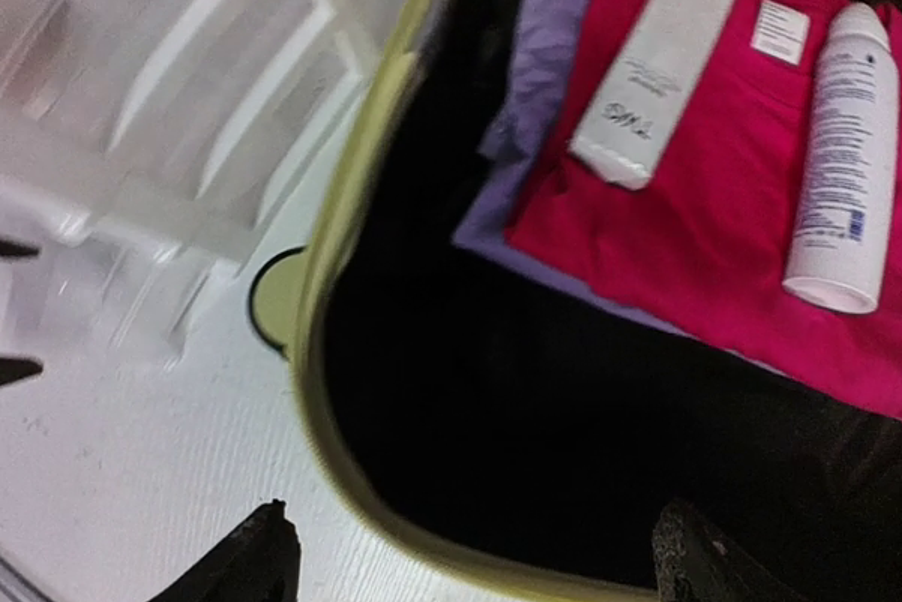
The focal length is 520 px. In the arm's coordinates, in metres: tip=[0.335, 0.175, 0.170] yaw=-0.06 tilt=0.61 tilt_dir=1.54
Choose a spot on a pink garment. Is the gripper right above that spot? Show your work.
Pink garment: at (706, 228)
Where the gripper would land: (480, 424)
Error right in the picture ≈ 0.096 m
Error up in the picture ≈ 0.085 m
Picture right, in the arm's axes = (cos(yaw), sin(yaw)) = (cos(-0.06), sin(-0.06)) = (0.998, -0.060)
Picture up, in the arm's axes = (-sin(yaw), cos(yaw)) = (0.060, 0.998)
Move = error right × picture right + error up × picture up = 0.096 × (0.998, -0.060) + 0.085 × (0.060, 0.998) = (0.101, 0.079) m
Target = tip + move = (0.335, 0.175) + (0.101, 0.079) = (0.436, 0.254) m
Distance to move = √(0.101² + 0.079²) = 0.128 m
Lined up (within 0.02 m)? 0.128 ≥ 0.02, so no
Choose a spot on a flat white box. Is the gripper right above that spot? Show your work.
Flat white box: at (661, 56)
Where the gripper would land: (480, 424)
Error right in the picture ≈ 0.076 m
Error up in the picture ≈ 0.151 m
Picture right, in the arm's axes = (cos(yaw), sin(yaw)) = (cos(-0.06), sin(-0.06)) = (0.998, -0.060)
Picture up, in the arm's axes = (-sin(yaw), cos(yaw)) = (0.060, 0.998)
Move = error right × picture right + error up × picture up = 0.076 × (0.998, -0.060) + 0.151 × (0.060, 0.998) = (0.085, 0.146) m
Target = tip + move = (0.335, 0.175) + (0.085, 0.146) = (0.420, 0.321) m
Distance to move = √(0.085² + 0.146²) = 0.169 m
Lined up (within 0.02 m)? 0.169 ≥ 0.02, so no
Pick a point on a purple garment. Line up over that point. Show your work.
Purple garment: at (533, 110)
Where the gripper would land: (480, 424)
Error right in the picture ≈ 0.027 m
Error up in the picture ≈ 0.145 m
Picture right, in the arm's axes = (cos(yaw), sin(yaw)) = (cos(-0.06), sin(-0.06)) = (0.998, -0.060)
Picture up, in the arm's axes = (-sin(yaw), cos(yaw)) = (0.060, 0.998)
Move = error right × picture right + error up × picture up = 0.027 × (0.998, -0.060) + 0.145 × (0.060, 0.998) = (0.036, 0.143) m
Target = tip + move = (0.335, 0.175) + (0.036, 0.143) = (0.371, 0.318) m
Distance to move = √(0.036² + 0.143²) = 0.147 m
Lined up before moving (within 0.02 m)? 0.147 ≥ 0.02, so no
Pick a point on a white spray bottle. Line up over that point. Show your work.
White spray bottle: at (841, 161)
Where the gripper would land: (480, 424)
Error right in the picture ≈ 0.152 m
Error up in the picture ≈ 0.106 m
Picture right, in the arm's axes = (cos(yaw), sin(yaw)) = (cos(-0.06), sin(-0.06)) = (0.998, -0.060)
Picture up, in the arm's axes = (-sin(yaw), cos(yaw)) = (0.060, 0.998)
Move = error right × picture right + error up × picture up = 0.152 × (0.998, -0.060) + 0.106 × (0.060, 0.998) = (0.158, 0.097) m
Target = tip + move = (0.335, 0.175) + (0.158, 0.097) = (0.493, 0.272) m
Distance to move = √(0.158² + 0.097²) = 0.185 m
Lined up before moving (within 0.02 m)? 0.185 ≥ 0.02, so no
